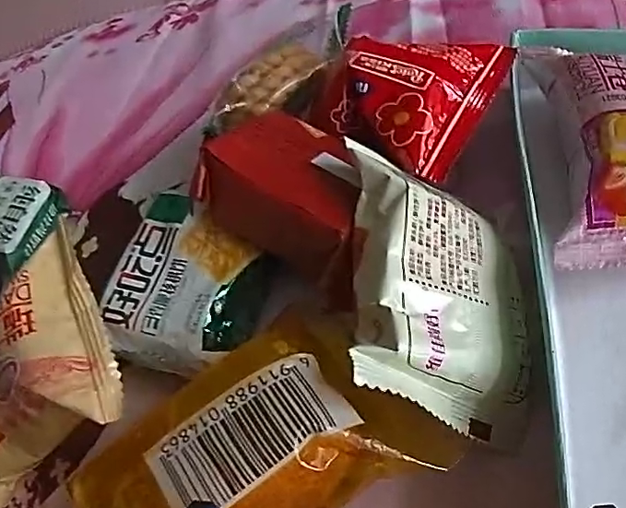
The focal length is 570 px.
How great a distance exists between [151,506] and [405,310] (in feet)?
0.262

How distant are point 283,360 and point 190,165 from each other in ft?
0.479

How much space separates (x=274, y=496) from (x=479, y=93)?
14.5 centimetres

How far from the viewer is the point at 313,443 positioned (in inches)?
4.94

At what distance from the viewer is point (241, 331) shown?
18.9 cm

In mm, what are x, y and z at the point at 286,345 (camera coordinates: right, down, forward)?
(-7, 23, 146)

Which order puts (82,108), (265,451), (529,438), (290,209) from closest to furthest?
(265,451), (529,438), (290,209), (82,108)

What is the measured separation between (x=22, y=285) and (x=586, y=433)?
0.178m

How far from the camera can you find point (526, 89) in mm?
207

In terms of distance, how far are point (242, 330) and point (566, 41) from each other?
174 mm

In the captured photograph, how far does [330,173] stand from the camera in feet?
0.598

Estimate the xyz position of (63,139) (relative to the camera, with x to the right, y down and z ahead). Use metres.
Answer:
(-0.145, -0.070, 0.303)

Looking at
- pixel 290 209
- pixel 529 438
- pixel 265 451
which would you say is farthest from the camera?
pixel 290 209

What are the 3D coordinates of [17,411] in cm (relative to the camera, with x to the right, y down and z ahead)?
(-9.3, 4.3, 15.3)

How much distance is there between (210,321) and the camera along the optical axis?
17.9 cm

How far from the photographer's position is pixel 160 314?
0.604 ft

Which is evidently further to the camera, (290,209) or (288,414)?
(290,209)

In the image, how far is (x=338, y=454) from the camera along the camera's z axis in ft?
0.424

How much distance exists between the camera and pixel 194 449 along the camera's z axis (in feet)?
0.423

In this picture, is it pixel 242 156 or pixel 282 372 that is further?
pixel 242 156

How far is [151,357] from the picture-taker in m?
0.185

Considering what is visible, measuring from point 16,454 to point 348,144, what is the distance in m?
0.151

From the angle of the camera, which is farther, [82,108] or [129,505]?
[82,108]
